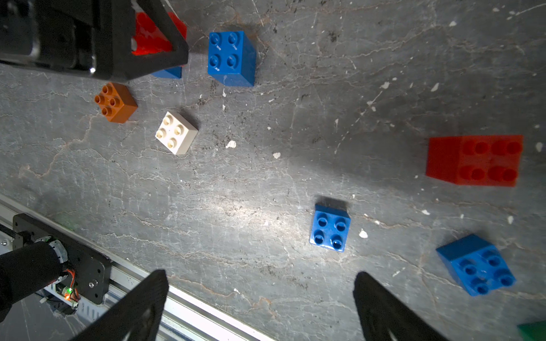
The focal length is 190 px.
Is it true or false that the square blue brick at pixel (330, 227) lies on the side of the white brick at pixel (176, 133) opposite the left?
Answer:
true
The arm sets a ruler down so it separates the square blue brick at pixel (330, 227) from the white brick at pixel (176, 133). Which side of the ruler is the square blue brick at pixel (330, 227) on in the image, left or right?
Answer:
right
